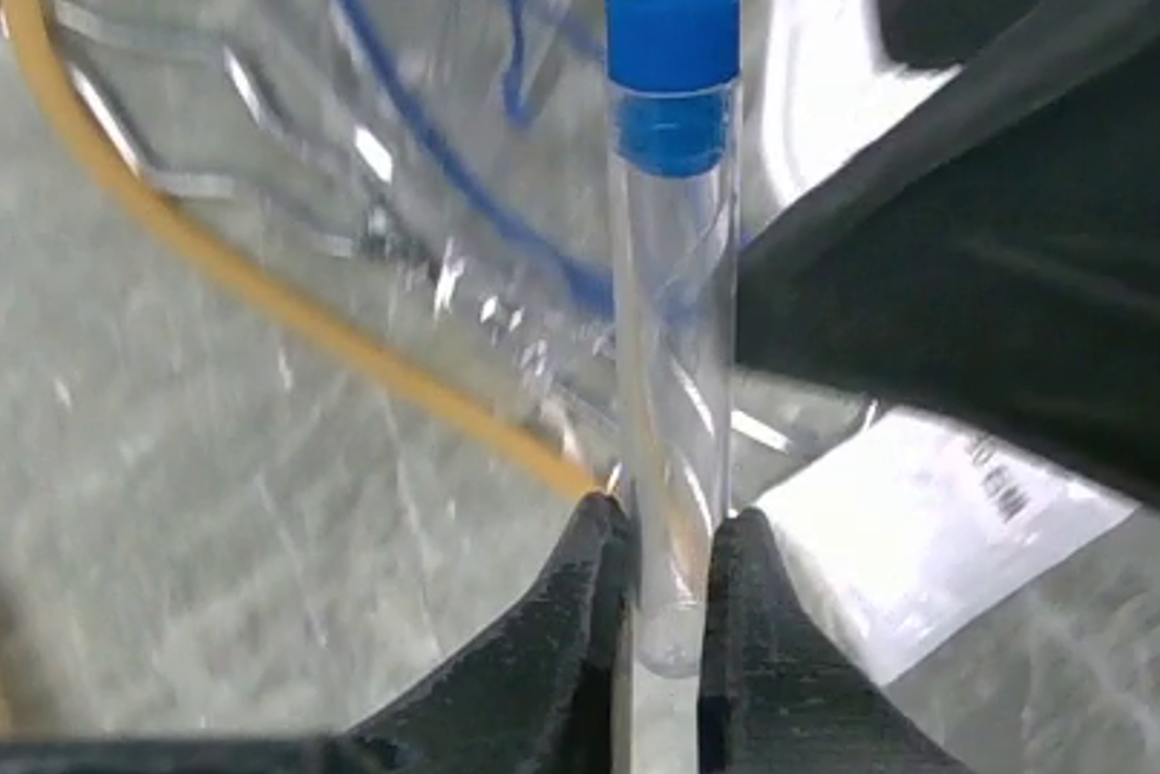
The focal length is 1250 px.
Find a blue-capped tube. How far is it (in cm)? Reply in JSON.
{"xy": [669, 10], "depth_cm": 11.1}
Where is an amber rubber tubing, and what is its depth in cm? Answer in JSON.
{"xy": [323, 335], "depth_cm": 27.9}
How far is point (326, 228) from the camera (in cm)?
28.3
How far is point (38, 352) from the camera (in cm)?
27.1
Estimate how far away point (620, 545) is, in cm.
12.6
